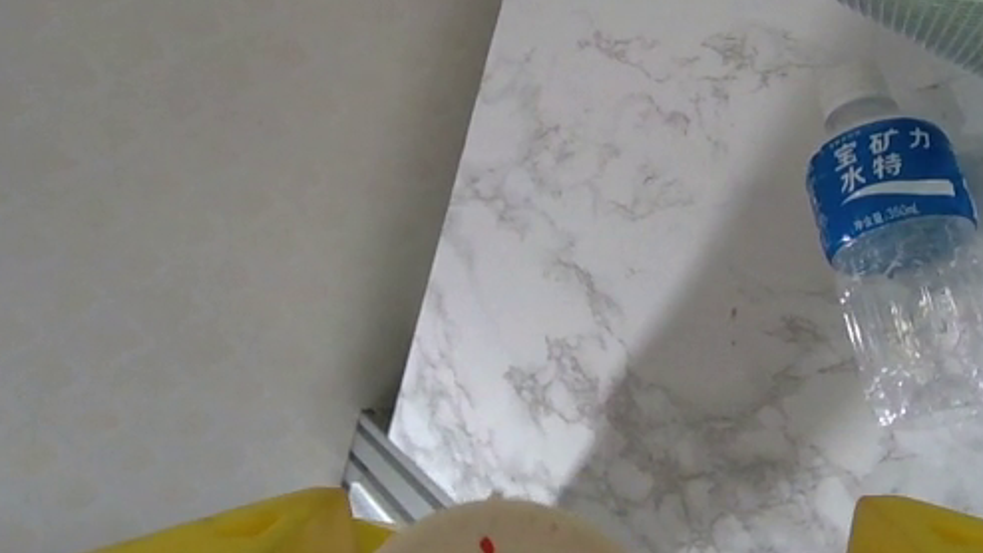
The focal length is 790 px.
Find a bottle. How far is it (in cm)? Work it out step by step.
Pixel: (942, 331)
Opposite edges: (864, 63), (965, 404)
Apparent span = √((965 - 864)² + (404 - 63)²) = 356 px
Actual span ≈ 15.9 cm
Depth = focal length · actual span / apparent span = 790 · 15.9 / 356 = 35.3 cm
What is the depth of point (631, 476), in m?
0.475
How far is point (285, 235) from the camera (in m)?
0.700
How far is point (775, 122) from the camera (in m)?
0.445
